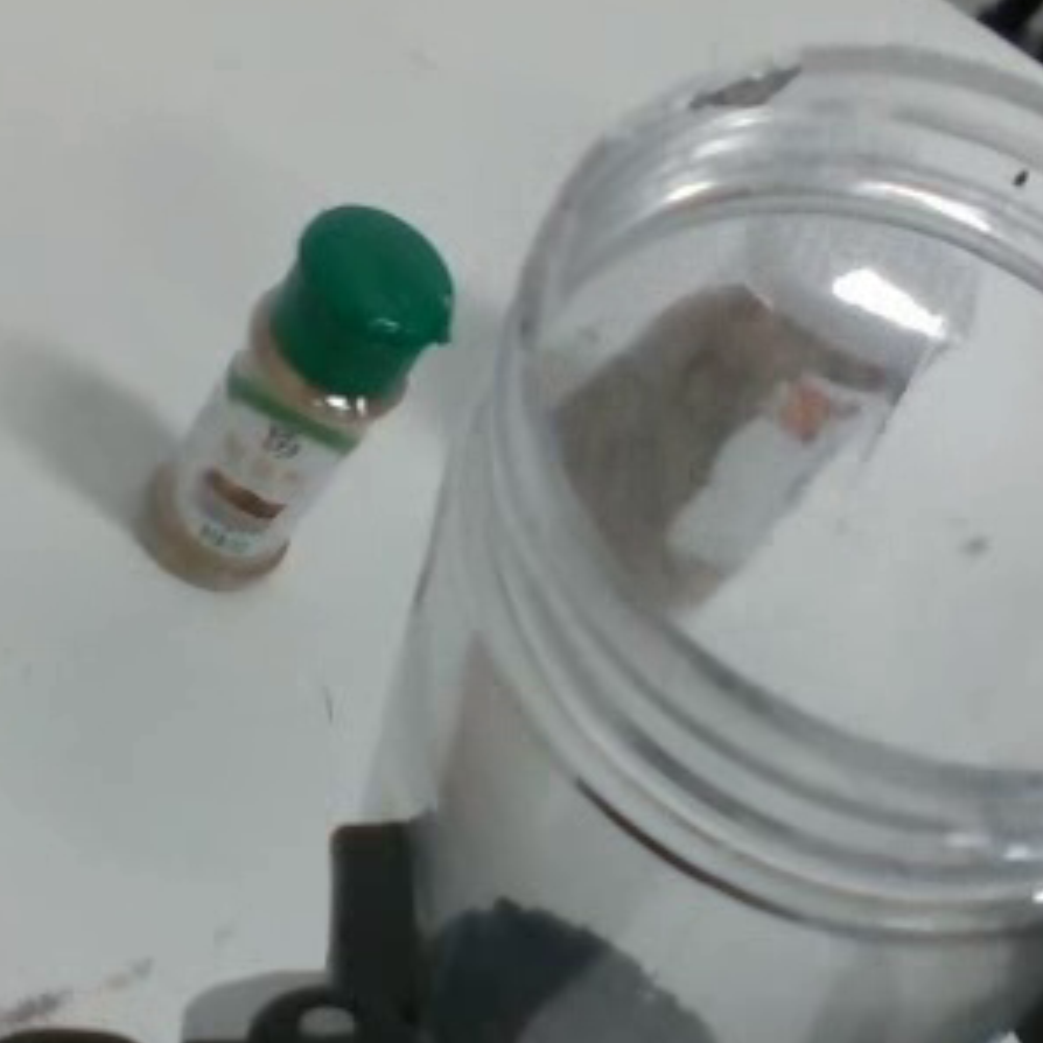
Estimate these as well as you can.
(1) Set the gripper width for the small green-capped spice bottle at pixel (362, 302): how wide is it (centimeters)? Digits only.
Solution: 3.3
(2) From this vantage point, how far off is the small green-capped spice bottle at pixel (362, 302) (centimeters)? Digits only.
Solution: 43.6
